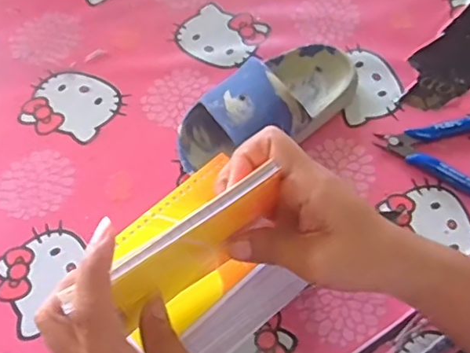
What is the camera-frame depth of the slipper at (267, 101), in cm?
48.1
